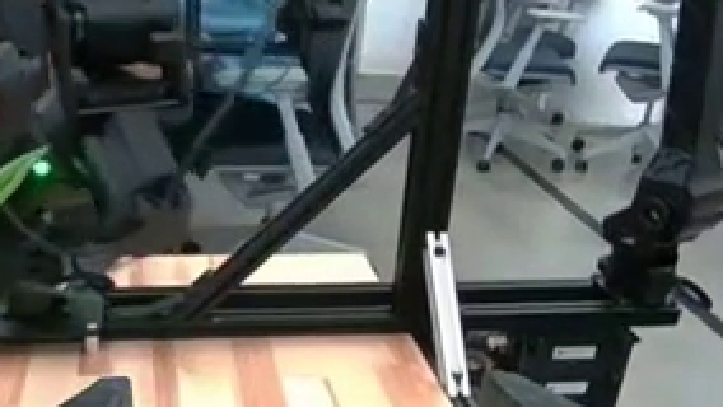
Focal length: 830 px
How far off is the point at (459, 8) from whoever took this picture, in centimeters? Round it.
72 centimeters
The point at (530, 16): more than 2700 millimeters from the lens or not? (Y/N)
Y
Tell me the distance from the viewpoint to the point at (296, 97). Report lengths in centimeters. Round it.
215 centimeters
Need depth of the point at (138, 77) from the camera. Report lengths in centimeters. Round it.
49 centimeters
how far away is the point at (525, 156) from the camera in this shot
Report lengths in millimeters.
4291 millimeters
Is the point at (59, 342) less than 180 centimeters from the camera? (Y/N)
Y
